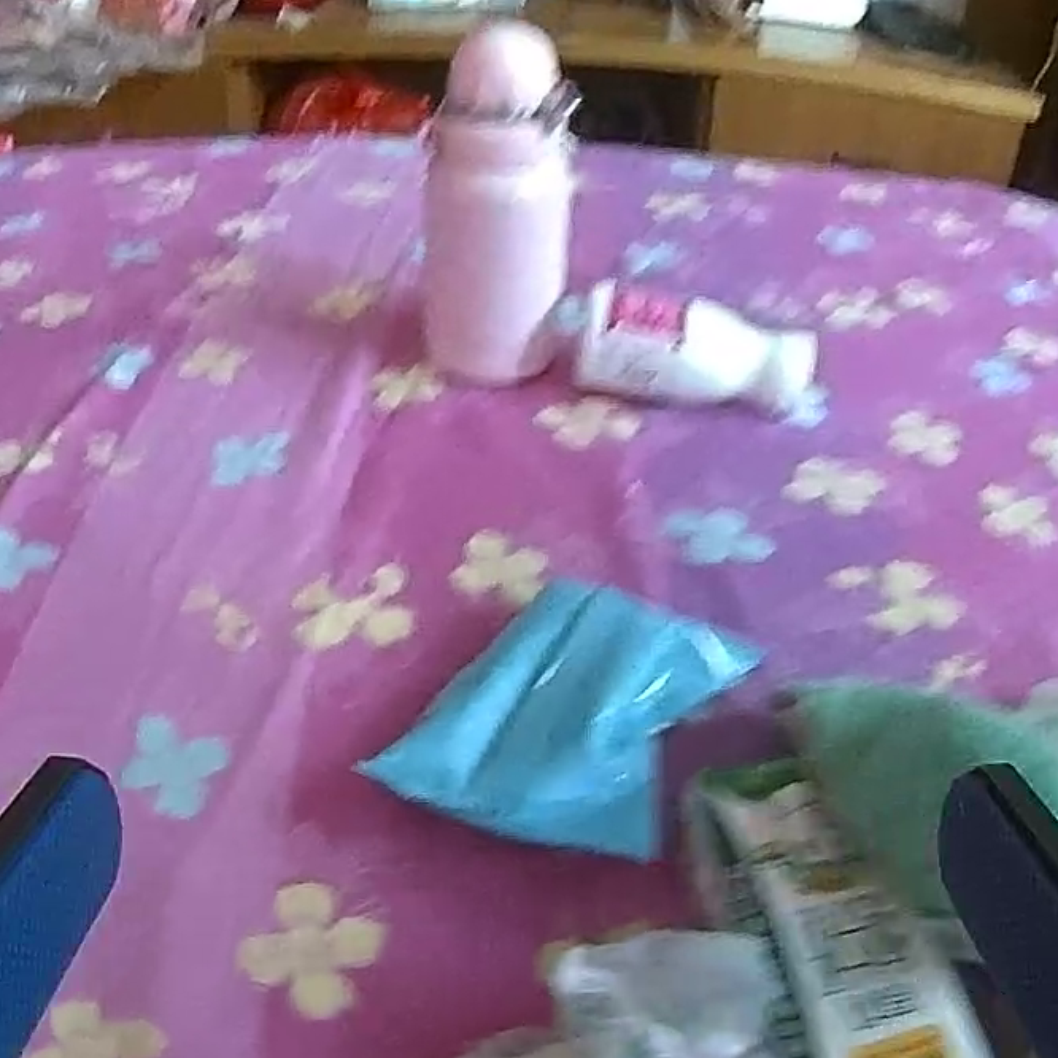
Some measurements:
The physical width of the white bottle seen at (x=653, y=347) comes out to 4.9 cm.
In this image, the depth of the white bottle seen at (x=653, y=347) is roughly 44.0 cm.
